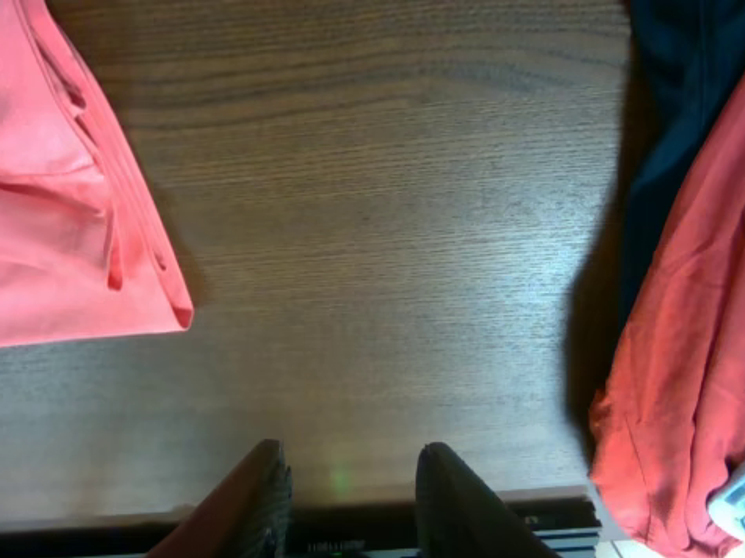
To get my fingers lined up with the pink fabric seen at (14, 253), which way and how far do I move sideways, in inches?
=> 7.0 in left, more or less.
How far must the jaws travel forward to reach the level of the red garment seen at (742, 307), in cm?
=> Approximately 13.2 cm.
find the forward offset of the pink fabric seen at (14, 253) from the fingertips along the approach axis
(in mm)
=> 175 mm along the approach axis.
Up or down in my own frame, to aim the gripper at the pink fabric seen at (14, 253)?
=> In gripper coordinates, the vertical direction toward the pink fabric seen at (14, 253) is down.
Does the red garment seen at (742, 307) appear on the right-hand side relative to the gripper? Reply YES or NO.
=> YES
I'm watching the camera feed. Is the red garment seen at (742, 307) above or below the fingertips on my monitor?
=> In the photo, the red garment seen at (742, 307) is above the fingertips.
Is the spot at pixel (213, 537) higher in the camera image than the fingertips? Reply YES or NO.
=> NO.
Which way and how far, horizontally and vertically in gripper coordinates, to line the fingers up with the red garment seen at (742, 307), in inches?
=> Move the gripper 7.0 in right and 1.4 in down.
